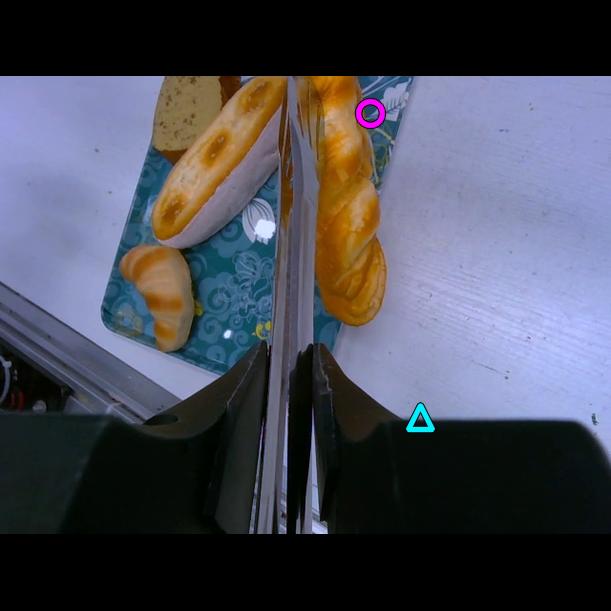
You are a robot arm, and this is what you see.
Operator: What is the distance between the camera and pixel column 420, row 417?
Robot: 305 mm.
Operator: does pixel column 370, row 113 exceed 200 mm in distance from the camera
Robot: Yep.
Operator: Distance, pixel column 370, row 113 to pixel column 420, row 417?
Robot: 274 mm.
